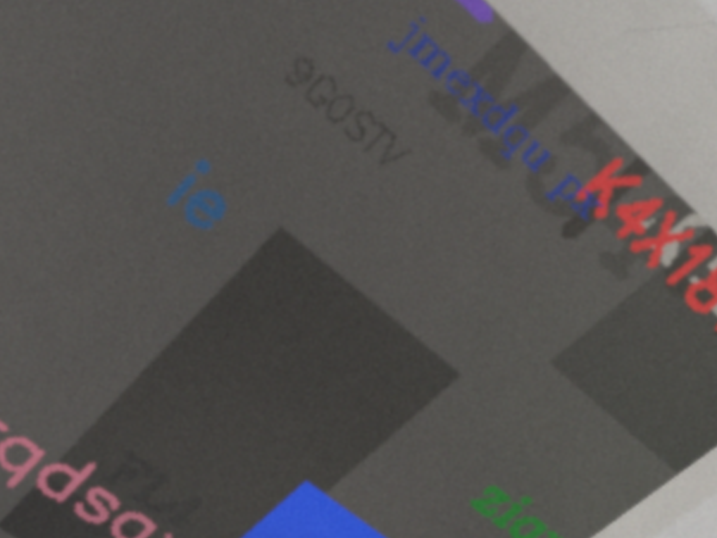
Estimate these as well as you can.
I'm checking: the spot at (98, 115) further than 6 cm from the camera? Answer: yes
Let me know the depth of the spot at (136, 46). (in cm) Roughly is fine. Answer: The depth is 9 cm.
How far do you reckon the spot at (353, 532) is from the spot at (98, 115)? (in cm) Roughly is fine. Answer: About 6 cm apart.
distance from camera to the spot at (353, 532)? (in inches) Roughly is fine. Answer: It's 5 in away.
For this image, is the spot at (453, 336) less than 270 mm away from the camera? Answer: yes
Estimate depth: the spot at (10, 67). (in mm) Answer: I'd say 91 mm.
